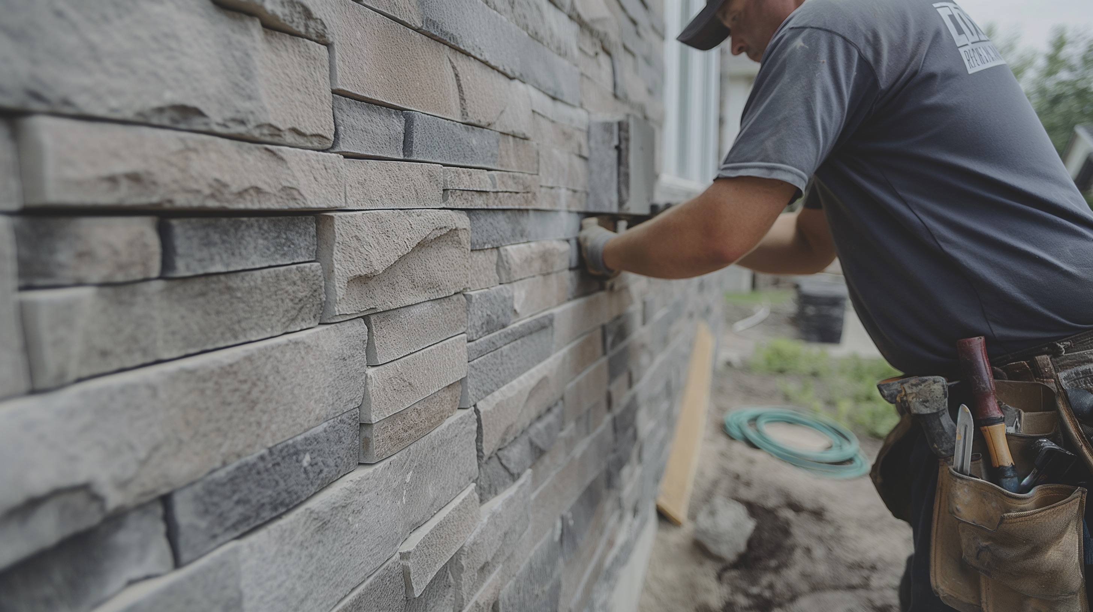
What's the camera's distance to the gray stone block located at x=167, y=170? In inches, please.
20.5 in

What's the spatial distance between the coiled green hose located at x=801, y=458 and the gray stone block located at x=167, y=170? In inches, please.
101.7 in

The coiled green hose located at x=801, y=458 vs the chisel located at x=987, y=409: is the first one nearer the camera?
No

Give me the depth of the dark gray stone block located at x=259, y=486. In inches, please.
23.6 in

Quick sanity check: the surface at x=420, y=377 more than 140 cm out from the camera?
No

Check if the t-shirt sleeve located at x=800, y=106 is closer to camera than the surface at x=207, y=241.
No

